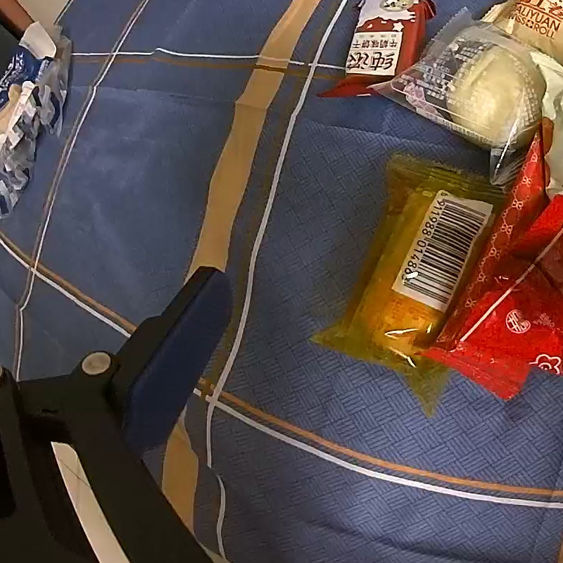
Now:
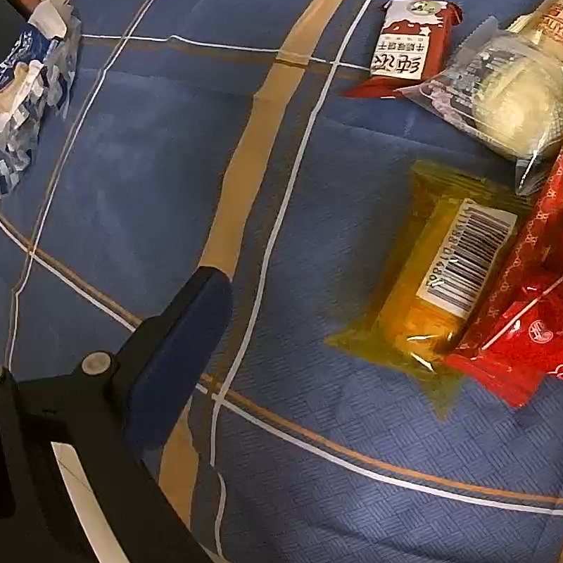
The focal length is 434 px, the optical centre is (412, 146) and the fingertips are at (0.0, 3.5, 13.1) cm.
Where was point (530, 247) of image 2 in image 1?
[506, 236]
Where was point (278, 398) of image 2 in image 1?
[271, 398]
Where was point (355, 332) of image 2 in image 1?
[337, 329]
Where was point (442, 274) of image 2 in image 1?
[418, 267]
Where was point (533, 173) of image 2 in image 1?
[508, 161]
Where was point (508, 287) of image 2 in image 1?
[485, 277]
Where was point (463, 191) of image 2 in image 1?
[439, 183]
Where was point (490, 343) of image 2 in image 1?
[467, 335]
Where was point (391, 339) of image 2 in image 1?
[370, 334]
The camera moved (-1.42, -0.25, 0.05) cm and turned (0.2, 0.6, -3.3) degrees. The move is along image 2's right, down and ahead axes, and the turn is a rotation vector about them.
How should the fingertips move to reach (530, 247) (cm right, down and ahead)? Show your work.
Match in image 1: (506, 236)
Lens distortion: too large to triangulate
Estimated depth ≈ 16.8 cm
Right of the camera ≈ 4.8 cm
Down from the camera ≈ 4.1 cm
From the fingertips = (right, down, depth) − fingertips = (4.8, 4.1, 16.8) − (0.0, 3.5, 13.1) = (4.8, 0.6, 3.7) cm
Would closing now pinch that exact spot? no
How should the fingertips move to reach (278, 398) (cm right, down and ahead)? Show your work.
Match in image 1: (271, 398)
Lens distortion: too large to triangulate
Estimated depth ≈ 18.4 cm
Right of the camera ≈ -6.7 cm
Down from the camera ≈ 12.7 cm
From the fingertips = (right, down, depth) − fingertips = (-6.7, 12.7, 18.4) − (0.0, 3.5, 13.1) = (-6.7, 9.2, 5.3) cm
Would closing now pinch that exact spot? no
